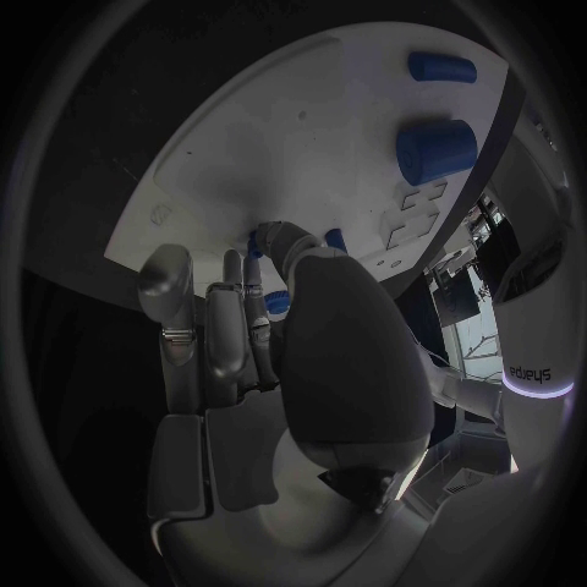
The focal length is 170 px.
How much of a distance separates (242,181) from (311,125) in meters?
0.04

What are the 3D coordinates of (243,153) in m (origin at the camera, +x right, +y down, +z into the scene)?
(-0.023, -0.055, 0.069)

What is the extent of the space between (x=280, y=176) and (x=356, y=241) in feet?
0.45

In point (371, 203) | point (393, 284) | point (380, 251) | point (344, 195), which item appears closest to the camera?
point (344, 195)

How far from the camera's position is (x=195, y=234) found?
0.12 meters

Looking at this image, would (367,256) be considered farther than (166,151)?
Yes

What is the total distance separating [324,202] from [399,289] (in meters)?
0.56

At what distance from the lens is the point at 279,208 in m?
0.11

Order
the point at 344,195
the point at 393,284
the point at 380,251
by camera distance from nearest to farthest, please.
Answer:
the point at 344,195 → the point at 380,251 → the point at 393,284

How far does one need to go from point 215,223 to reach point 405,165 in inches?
5.39

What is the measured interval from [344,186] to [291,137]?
0.05 meters

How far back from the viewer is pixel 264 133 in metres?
0.06

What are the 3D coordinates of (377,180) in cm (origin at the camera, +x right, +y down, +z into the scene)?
(7.4, -7.6, 11.6)

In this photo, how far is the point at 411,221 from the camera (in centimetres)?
14.3

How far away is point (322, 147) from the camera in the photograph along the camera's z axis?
0.247 ft

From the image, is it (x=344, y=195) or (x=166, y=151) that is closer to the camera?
(x=166, y=151)

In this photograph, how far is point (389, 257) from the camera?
0.23 meters

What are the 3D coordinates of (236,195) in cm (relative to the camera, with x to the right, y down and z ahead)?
(-3.2, -4.7, 8.8)

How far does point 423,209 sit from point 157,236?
25.2 cm

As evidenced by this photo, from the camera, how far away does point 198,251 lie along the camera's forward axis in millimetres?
136

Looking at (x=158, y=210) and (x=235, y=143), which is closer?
(x=235, y=143)

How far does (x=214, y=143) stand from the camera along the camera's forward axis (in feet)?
0.20

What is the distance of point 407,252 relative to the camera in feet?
0.80
